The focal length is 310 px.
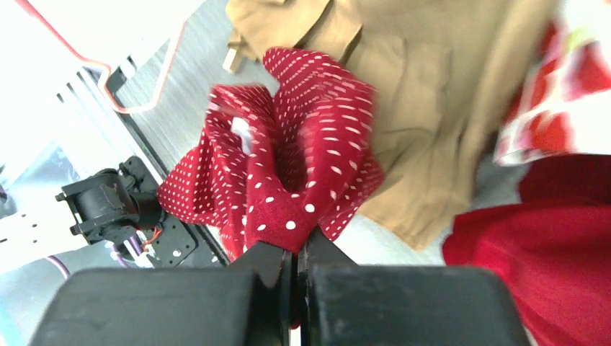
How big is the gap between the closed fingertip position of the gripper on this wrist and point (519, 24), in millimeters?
171

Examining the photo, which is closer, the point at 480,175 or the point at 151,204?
the point at 480,175

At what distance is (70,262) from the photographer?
1.864ft

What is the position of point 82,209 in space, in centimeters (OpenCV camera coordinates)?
(-27.0, 4.0, 38.1)

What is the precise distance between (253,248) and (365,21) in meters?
0.306

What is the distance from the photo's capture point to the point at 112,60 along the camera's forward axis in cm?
60.1

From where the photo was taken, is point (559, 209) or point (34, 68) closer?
point (559, 209)

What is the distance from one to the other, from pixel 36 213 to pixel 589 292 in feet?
1.725

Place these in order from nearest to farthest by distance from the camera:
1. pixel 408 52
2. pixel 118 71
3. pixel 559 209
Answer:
pixel 559 209 → pixel 408 52 → pixel 118 71

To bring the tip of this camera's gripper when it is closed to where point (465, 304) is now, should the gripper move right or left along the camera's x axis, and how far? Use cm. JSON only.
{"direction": "right", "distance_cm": 1.9}

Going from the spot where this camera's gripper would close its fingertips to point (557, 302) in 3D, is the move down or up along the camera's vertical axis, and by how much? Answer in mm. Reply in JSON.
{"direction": "down", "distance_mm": 54}

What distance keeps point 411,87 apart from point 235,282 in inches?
12.70

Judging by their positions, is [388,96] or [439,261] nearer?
[388,96]

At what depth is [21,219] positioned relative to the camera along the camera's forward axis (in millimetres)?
375

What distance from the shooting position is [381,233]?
1.425 ft

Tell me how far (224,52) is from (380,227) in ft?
1.219

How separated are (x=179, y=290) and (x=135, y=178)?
552 millimetres

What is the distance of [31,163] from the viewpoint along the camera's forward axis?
2.002 ft

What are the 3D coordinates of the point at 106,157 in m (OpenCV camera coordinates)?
(-0.356, -0.036, 0.564)

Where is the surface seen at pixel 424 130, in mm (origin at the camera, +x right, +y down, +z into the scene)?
(137, -52, 347)

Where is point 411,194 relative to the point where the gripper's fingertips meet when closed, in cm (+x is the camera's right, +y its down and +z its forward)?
(14.5, 0.5, 25.6)

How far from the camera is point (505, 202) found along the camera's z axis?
39.6 centimetres

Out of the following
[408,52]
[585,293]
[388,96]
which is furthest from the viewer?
[388,96]

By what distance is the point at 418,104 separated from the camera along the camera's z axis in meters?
0.320

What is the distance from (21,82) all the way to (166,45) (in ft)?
0.860

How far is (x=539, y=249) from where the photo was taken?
20.4 cm

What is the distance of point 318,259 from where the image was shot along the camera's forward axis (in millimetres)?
84
